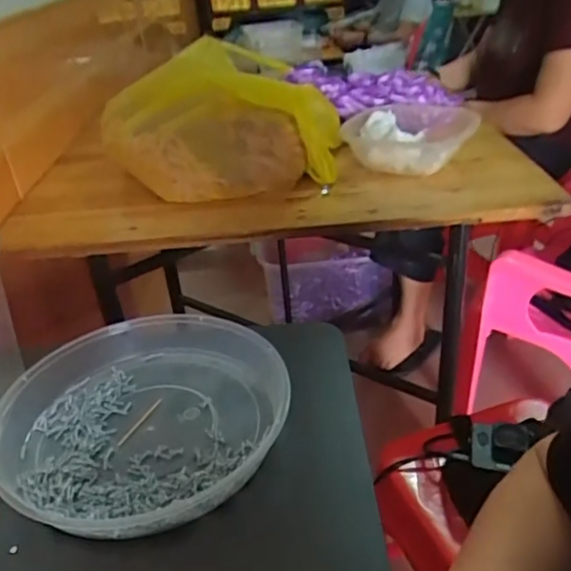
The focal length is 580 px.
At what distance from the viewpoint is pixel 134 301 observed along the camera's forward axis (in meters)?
1.692

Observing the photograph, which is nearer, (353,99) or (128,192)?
(128,192)

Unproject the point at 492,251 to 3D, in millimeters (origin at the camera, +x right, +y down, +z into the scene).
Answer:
(590, -98, 1661)

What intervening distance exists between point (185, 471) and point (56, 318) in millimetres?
985

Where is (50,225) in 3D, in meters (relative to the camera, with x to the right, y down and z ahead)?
(-0.369, -0.094, 0.916)

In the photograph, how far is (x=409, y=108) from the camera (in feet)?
3.897

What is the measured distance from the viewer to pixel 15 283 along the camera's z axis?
3.911 feet

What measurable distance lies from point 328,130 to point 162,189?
0.305 metres

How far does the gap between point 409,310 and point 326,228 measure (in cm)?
90.3

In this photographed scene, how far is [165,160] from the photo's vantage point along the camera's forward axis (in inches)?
36.20

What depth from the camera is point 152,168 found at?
951 millimetres

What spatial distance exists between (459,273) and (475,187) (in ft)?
0.691

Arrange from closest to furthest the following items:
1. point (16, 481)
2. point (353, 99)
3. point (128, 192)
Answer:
point (16, 481)
point (128, 192)
point (353, 99)

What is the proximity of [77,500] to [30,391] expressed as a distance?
13.3 centimetres

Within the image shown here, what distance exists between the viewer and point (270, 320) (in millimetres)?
2095

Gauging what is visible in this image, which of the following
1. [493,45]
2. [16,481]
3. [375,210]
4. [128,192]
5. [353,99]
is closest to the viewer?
[16,481]

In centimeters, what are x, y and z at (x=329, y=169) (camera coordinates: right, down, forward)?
(7.9, -20.6, 104.1)

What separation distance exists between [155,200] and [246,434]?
59.1 cm

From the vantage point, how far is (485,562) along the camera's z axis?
1.084ft

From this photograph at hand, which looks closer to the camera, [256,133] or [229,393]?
[229,393]

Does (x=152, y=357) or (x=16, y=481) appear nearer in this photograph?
(x=16, y=481)

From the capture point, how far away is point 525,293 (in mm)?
1238

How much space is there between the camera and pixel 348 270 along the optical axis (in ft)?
6.274
